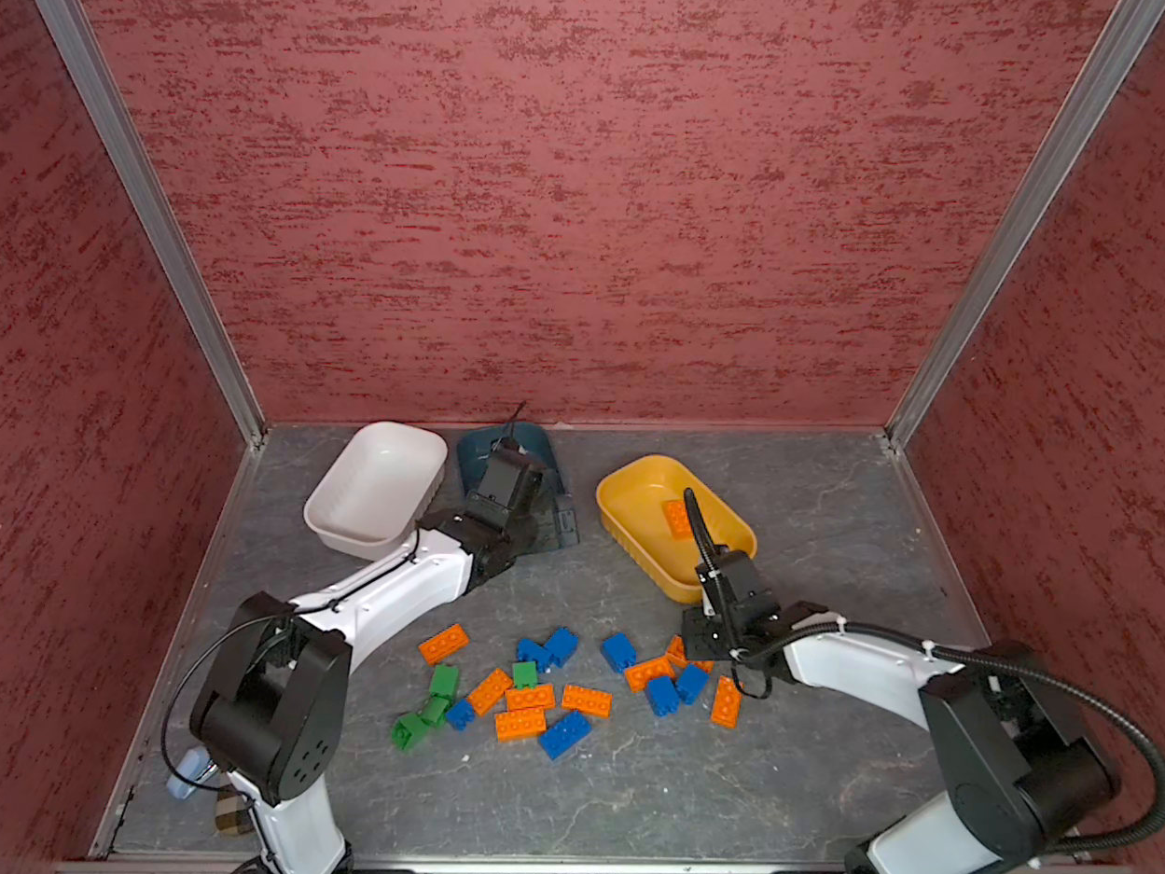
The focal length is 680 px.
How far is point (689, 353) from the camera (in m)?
1.131
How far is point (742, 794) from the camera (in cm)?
84.2
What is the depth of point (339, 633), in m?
0.499
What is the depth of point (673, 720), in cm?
89.8
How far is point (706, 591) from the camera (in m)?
0.773
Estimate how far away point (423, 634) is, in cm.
97.9
